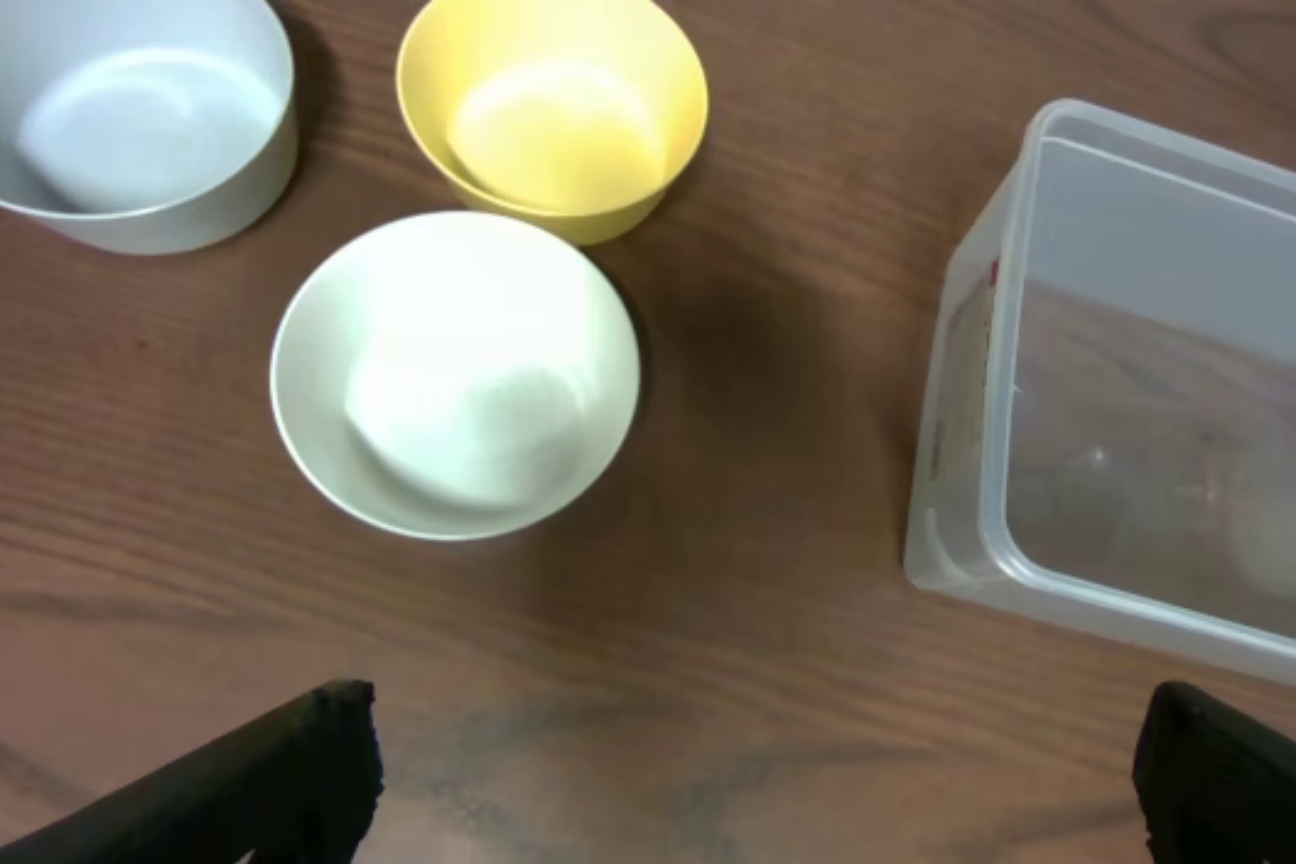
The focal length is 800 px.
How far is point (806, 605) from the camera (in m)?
0.319
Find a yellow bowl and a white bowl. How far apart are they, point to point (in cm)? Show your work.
Yellow bowl: pixel (553, 89), depth ≈ 36.0 cm
White bowl: pixel (455, 352), depth ≈ 31.3 cm
Offset across the image ≈ 12.7 cm
Depth offset = 36.0 - 31.3 = 4.7 cm
Total distance = sqrt(offset across the image^2 + depth offset^2) = sqrt(12.7^2 + 4.7^2) = 13.5 cm
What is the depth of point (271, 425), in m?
0.296
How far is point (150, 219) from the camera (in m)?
0.268
